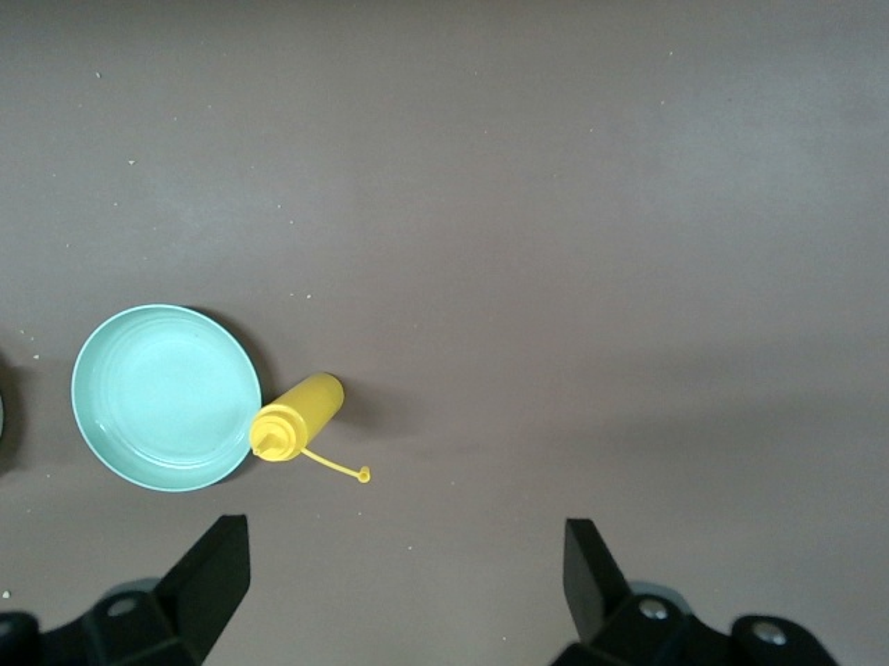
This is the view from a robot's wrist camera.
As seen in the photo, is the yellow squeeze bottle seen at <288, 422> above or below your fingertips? The yellow squeeze bottle seen at <288, 422> appears above the fingertips in the photo.
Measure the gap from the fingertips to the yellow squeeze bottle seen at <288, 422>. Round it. That's about 11in.
